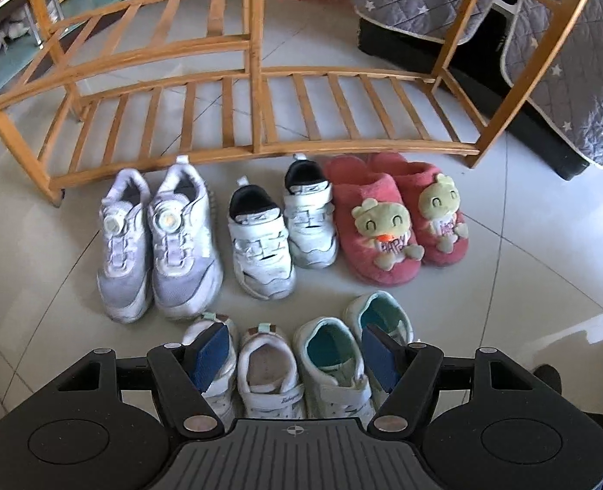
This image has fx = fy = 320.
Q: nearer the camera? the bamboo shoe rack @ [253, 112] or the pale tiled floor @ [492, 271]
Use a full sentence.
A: Looking at the bamboo shoe rack @ [253, 112] and the pale tiled floor @ [492, 271], the camera sits closer to the bamboo shoe rack.
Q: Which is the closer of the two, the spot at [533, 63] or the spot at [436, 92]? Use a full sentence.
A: Of the spot at [533, 63] and the spot at [436, 92], the camera is closer to the spot at [533, 63].
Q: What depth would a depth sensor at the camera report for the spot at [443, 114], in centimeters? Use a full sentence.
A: The distance from the camera to the spot at [443, 114] comes out to 53.9 cm.
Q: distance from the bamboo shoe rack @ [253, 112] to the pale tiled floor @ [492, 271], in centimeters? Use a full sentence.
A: The straight-line distance between the bamboo shoe rack @ [253, 112] and the pale tiled floor @ [492, 271] is 43.3 cm.
